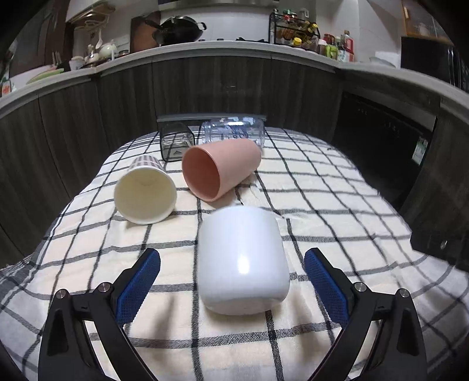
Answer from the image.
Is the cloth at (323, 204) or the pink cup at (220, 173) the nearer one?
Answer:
The pink cup, I think.
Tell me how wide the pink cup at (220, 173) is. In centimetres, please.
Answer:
Maybe 6.5 cm.
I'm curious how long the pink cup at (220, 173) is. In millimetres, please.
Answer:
Approximately 114 mm.
